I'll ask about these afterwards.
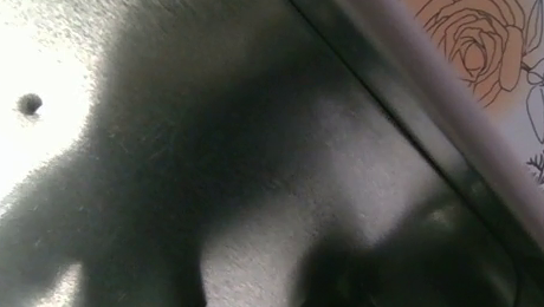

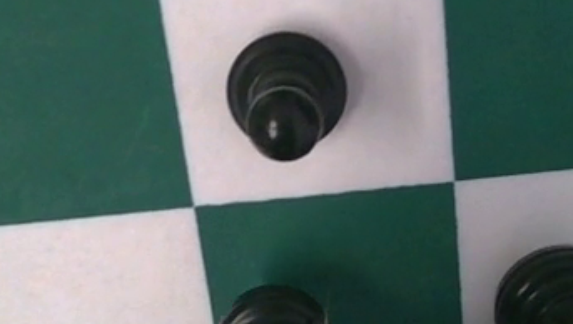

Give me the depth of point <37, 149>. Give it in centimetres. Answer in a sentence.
I'd estimate 10.1 cm.
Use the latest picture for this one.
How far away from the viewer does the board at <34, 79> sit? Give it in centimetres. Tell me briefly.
Looks like 9.8 cm.
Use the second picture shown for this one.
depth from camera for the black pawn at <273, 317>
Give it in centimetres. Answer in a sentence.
Its depth is about 9.8 cm.
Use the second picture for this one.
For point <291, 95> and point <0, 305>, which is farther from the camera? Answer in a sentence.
My answer is point <0, 305>.
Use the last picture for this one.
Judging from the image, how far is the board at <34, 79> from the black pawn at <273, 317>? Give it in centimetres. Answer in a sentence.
It comes to 4.6 cm.
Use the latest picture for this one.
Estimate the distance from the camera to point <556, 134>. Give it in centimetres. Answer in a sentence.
It's 9.9 cm away.
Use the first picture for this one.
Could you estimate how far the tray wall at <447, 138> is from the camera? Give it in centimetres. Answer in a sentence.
That's 8.9 cm.
